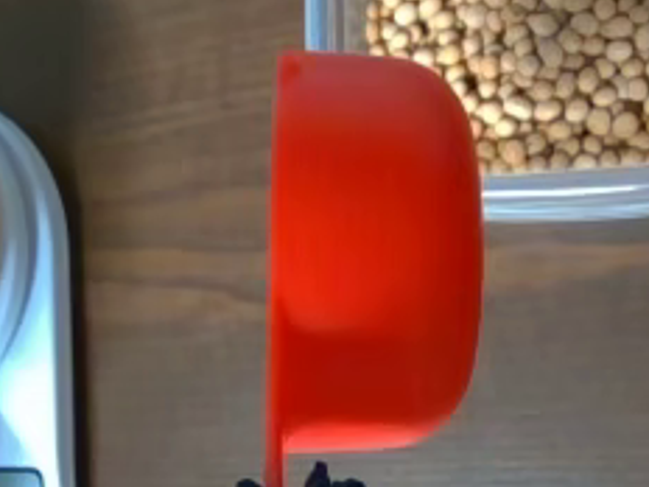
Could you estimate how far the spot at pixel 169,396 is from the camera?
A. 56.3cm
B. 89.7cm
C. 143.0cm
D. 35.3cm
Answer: D. 35.3cm
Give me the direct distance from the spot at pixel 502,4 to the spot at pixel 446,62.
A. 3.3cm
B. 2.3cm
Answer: B. 2.3cm
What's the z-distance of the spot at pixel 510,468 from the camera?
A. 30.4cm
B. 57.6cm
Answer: A. 30.4cm
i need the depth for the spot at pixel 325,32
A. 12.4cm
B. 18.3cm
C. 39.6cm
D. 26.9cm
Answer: D. 26.9cm
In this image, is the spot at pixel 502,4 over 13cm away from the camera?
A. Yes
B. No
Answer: A. Yes
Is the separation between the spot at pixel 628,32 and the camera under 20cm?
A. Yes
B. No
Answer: B. No
